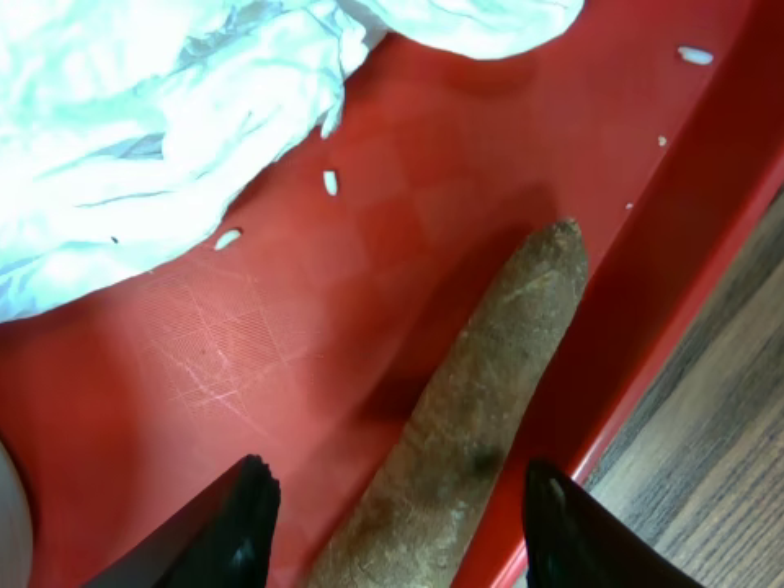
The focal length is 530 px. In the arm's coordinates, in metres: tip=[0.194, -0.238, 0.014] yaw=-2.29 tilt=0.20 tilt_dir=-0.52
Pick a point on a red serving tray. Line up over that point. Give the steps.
Red serving tray: at (262, 350)
Where the gripper would land: (395, 468)
Offset right in the image ≈ -0.029 m
Offset up in the image ≈ 0.017 m
Image right, in the arm's axes = (cos(yaw), sin(yaw)) = (cos(-2.29), sin(-2.29)) = (-0.659, -0.752)
Image up, in the arm's axes = (-sin(yaw), cos(yaw)) = (0.752, -0.659)
Move = offset right × image right + offset up × image up = -0.029 × (-0.659, -0.752) + 0.017 × (0.752, -0.659) = (0.032, 0.011) m
Target = tip + move = (0.194, -0.238) + (0.032, 0.011) = (0.226, -0.227) m
Length of the move = √(0.032² + 0.011²) = 0.034 m
Already lined up (within 0.02 m)? 0.034 ≥ 0.02, so no
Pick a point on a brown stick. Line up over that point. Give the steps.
Brown stick: at (400, 541)
Where the gripper would land: (395, 468)
Offset right in the image ≈ 0.002 m
Offset up in the image ≈ -0.011 m
Image right, in the arm's axes = (cos(yaw), sin(yaw)) = (cos(-2.29), sin(-2.29)) = (-0.659, -0.752)
Image up, in the arm's axes = (-sin(yaw), cos(yaw)) = (0.752, -0.659)
Move = offset right × image right + offset up × image up = 0.002 × (-0.659, -0.752) + (-0.011) × (0.752, -0.659) = (-0.010, 0.006) m
Target = tip + move = (0.194, -0.238) + (-0.010, 0.006) = (0.184, -0.232) m
Length of the move = √((-0.010)² + 0.006²) = 0.012 m
Already lined up (within 0.02 m)? 0.012 < 0.02, so yes
